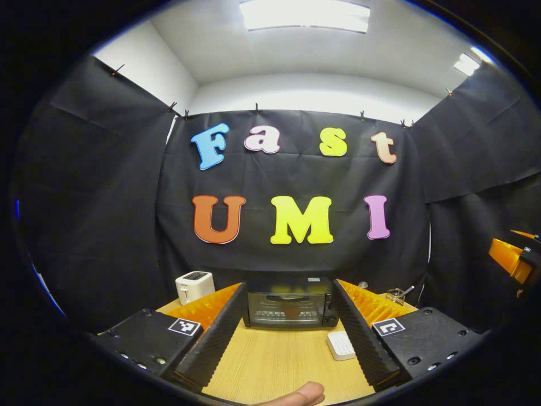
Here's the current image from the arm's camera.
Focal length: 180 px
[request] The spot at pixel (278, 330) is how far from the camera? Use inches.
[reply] I'd say 19.3 in.
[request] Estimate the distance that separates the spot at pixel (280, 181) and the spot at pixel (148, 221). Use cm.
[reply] Roughly 77.9 cm.
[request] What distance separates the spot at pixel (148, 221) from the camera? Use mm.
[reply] Maybe 808 mm.
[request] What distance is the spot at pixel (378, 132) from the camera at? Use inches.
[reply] About 39.5 in.
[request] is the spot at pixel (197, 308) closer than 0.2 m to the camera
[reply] yep
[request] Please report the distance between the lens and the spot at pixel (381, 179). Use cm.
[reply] 92.4 cm from the camera.
